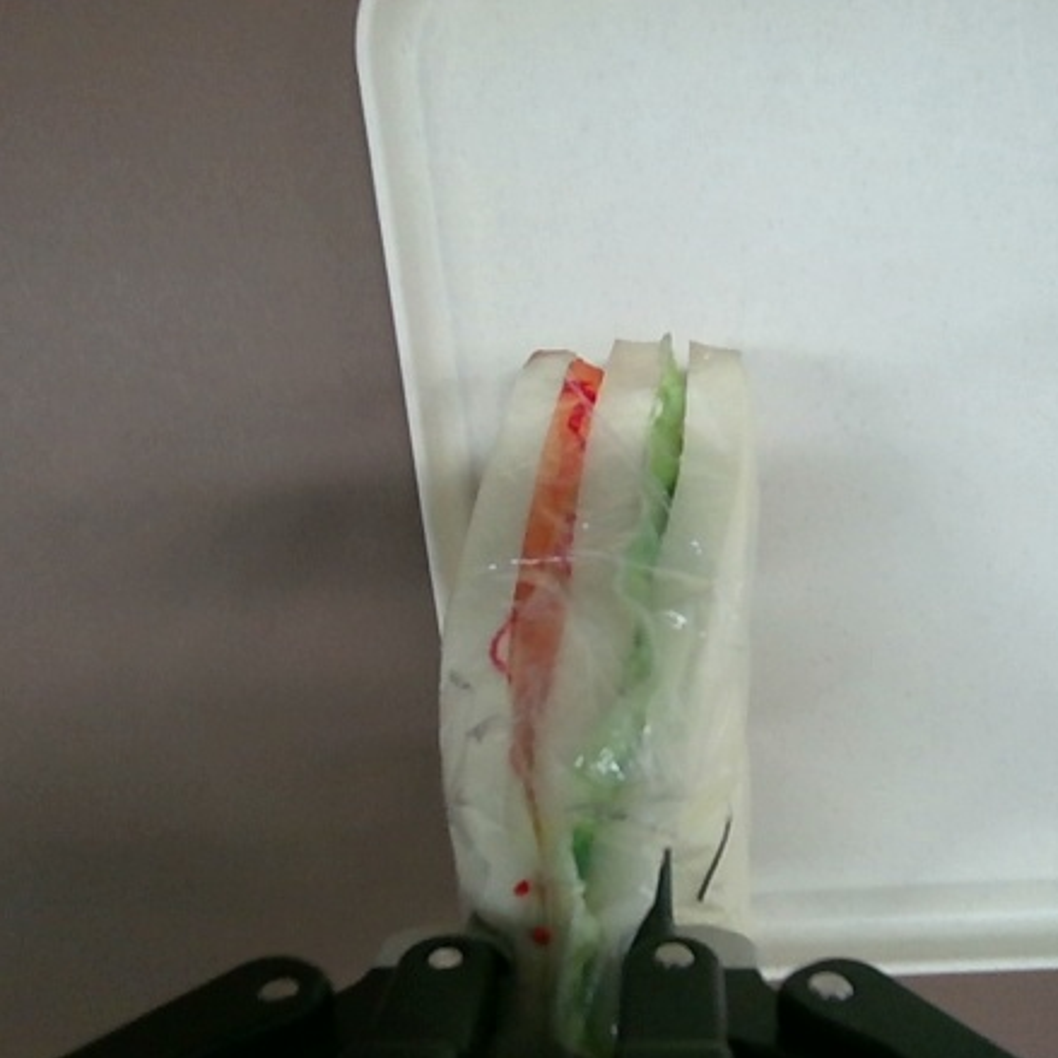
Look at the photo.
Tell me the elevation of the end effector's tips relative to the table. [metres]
0.089
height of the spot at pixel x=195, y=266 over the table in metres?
0.000
